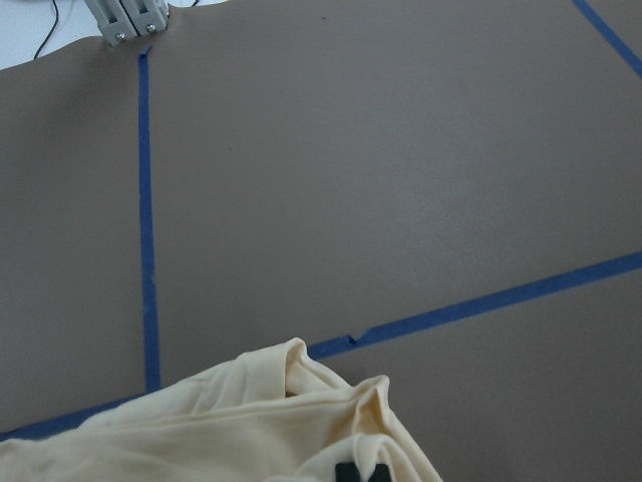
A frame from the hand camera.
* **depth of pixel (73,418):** 28.9 cm
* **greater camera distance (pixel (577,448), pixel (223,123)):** Pixel (223,123)
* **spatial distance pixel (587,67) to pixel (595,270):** 18.1 cm
